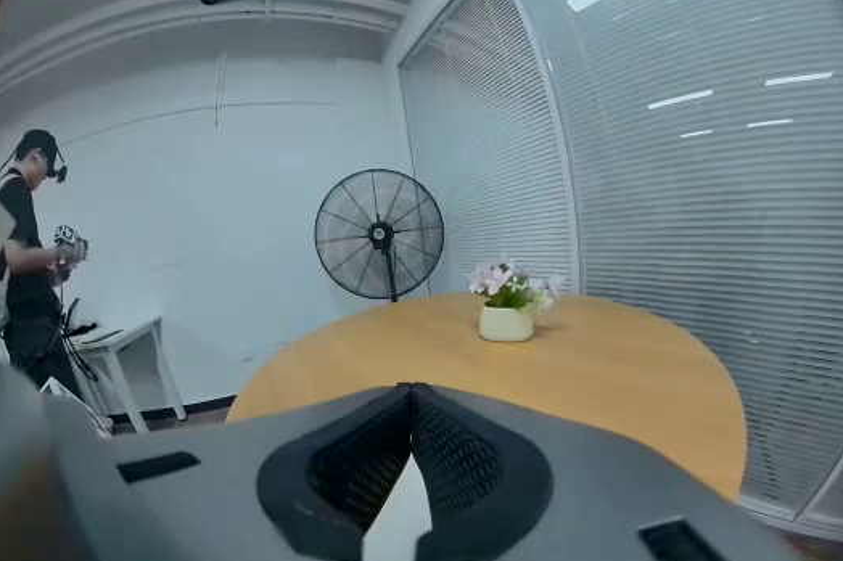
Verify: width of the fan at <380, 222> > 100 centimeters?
no
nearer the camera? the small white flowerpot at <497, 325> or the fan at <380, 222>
small white flowerpot
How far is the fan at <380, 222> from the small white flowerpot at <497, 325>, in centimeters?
105.9
